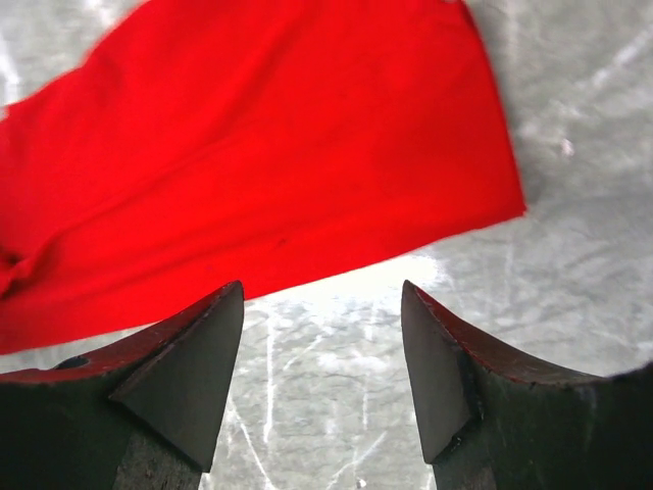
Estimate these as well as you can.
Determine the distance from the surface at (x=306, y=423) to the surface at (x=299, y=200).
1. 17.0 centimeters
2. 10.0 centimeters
1.
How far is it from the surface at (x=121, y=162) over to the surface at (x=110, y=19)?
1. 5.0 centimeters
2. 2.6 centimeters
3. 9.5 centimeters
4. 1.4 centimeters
3.
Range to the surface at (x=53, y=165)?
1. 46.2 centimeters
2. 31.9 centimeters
2.
